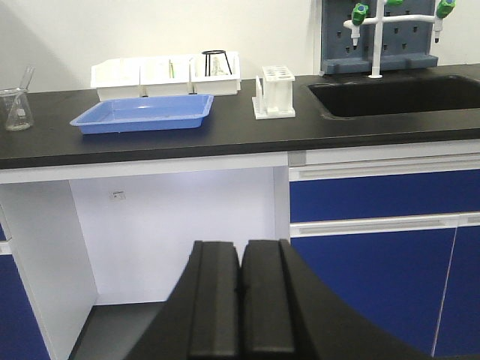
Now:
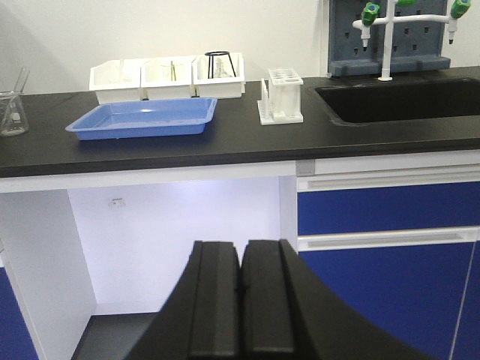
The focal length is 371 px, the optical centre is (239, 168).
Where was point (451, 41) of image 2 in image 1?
[437, 40]
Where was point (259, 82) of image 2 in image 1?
[254, 80]
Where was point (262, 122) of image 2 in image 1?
[257, 117]
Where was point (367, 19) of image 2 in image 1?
[357, 19]
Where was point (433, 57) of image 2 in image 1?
[421, 55]
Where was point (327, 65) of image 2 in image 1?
[320, 63]
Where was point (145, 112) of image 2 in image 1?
[145, 108]
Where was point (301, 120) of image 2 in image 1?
[293, 114]
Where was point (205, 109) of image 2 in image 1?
[202, 105]
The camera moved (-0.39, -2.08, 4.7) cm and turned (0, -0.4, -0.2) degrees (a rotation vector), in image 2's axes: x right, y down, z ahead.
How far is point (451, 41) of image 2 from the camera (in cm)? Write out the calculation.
In image 1: (437, 40)
Lens distortion: small
Without the rotation = (437, 40) rotated by (0, 0.4, 0.2) degrees = (441, 40)
Parallax in x = 441 − 451 = -10 px
Pixels from centre = 441 − 239 = 202 px
Depth = (focal length × move right − pixels from centre × move ahead) ÷ parallax = (371 × (-0.39) − 202 × 4.7) ÷ (-10) = (-144.69 − 949.4) ÷ (-10) = -1094.09 ÷ (-10) = 109.4 cm
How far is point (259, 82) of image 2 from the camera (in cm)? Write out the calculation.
In image 1: (254, 80)
Lens distortion: small
Without the rotation = (254, 80) rotated by (0, 0.4, 0.2) degrees = (257, 80)
Parallax in x = 257 − 259 = -2 px, too small to triangulate
Estimated depth ≈ 135.9 cm
